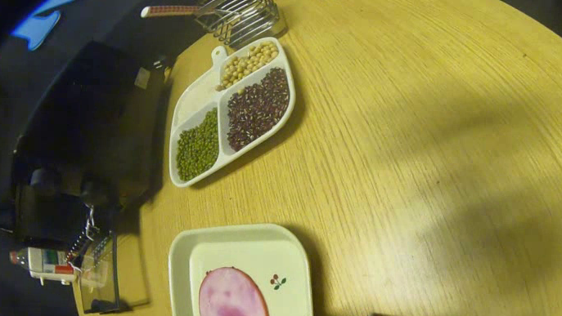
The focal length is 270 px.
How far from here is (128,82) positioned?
31.5 centimetres

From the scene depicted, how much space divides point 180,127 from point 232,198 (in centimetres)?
12.6

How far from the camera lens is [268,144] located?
0.681 feet

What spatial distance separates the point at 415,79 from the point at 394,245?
12.8cm

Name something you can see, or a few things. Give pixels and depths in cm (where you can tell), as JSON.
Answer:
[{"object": "wooden table", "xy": [476, 201], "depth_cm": 10.9}, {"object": "oven", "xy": [87, 111]}, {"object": "wire holder", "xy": [239, 9]}, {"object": "white square plate", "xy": [239, 242], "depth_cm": 18.6}]

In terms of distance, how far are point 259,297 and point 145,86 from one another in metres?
0.354

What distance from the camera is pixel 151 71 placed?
366 mm

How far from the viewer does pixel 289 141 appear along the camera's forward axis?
19.7 centimetres

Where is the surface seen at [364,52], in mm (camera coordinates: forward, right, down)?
(196, 62, -103)

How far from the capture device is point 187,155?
0.257m

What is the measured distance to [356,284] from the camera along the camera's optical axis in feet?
0.417

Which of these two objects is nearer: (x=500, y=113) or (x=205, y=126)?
(x=500, y=113)

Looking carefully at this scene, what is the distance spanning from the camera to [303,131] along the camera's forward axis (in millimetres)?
194

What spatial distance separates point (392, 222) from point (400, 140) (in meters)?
0.057

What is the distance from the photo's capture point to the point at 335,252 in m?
0.142

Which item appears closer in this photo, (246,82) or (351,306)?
(351,306)

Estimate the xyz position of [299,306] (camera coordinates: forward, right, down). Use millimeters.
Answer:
(138, 8, 103)

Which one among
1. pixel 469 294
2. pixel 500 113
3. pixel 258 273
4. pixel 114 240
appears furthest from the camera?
pixel 114 240
